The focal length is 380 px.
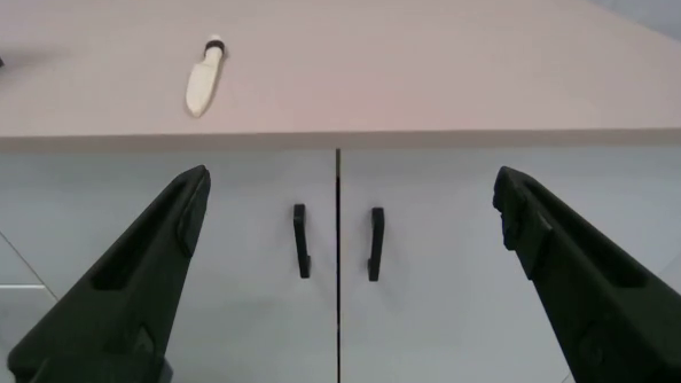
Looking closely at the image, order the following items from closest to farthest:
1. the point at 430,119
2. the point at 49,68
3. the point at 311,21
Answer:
the point at 430,119, the point at 49,68, the point at 311,21

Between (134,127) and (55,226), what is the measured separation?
0.195m

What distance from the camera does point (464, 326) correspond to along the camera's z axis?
54.5cm

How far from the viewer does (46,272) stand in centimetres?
47.6

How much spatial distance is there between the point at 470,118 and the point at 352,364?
47.2cm

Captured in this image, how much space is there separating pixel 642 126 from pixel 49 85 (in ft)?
1.932

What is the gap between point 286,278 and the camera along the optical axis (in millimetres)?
488

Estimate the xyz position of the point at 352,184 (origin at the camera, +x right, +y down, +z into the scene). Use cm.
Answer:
(1.2, -0.7, 37.3)

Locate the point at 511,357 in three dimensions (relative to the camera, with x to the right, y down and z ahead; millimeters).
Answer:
(272, 264, 601)

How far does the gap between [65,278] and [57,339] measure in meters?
0.538

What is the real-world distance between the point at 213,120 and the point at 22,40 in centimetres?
39.1

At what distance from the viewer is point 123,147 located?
0.330 metres

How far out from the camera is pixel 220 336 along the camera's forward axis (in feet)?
1.942

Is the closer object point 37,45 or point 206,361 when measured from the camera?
point 37,45

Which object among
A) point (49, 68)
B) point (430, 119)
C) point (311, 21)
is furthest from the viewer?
point (311, 21)

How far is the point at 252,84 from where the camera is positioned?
0.389 metres

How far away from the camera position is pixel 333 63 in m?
0.425

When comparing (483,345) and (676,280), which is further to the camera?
(483,345)

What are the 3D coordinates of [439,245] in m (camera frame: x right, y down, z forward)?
(0.114, 0.063, 0.436)

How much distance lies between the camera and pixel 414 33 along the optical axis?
1.638 ft

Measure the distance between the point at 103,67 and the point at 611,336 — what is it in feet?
1.677

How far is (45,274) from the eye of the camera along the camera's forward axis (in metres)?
0.480

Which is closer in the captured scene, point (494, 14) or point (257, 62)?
point (257, 62)
